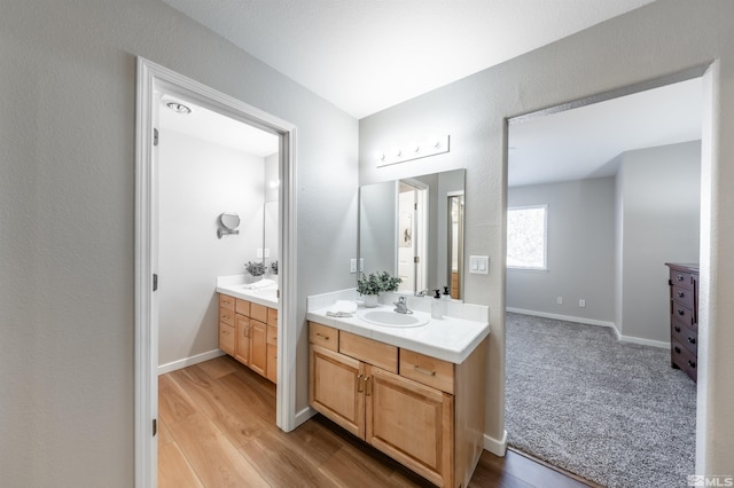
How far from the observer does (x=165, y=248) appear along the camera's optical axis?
110 inches

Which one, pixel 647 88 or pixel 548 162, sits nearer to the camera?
pixel 647 88

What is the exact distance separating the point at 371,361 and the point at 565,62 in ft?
6.88

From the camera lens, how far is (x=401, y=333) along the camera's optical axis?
61.1 inches

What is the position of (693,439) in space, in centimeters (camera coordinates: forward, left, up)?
(184, -226, -136)

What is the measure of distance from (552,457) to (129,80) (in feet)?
10.3

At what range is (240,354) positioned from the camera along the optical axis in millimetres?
2809

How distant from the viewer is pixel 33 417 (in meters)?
1.02

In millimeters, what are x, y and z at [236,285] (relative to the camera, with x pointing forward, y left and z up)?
(3260, 1600, -515)

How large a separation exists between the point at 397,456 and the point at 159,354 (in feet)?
8.41

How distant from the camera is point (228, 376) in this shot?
106 inches

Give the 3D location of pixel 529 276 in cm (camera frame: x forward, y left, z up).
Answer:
(521, -319, -64)

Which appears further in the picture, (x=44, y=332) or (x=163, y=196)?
(x=163, y=196)

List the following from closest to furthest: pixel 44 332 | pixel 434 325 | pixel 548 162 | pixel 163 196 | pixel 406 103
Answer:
pixel 44 332
pixel 434 325
pixel 406 103
pixel 163 196
pixel 548 162

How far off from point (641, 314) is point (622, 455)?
2.84 meters

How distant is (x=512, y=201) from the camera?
214 inches

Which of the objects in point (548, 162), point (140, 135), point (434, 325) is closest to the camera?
point (140, 135)

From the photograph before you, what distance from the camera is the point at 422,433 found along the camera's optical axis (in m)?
1.44

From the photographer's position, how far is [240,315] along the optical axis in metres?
2.82

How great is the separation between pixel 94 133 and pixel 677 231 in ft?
18.1

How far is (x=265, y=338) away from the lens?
250cm

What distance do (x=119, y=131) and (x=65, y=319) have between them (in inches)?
32.9

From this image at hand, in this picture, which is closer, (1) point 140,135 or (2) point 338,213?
(1) point 140,135
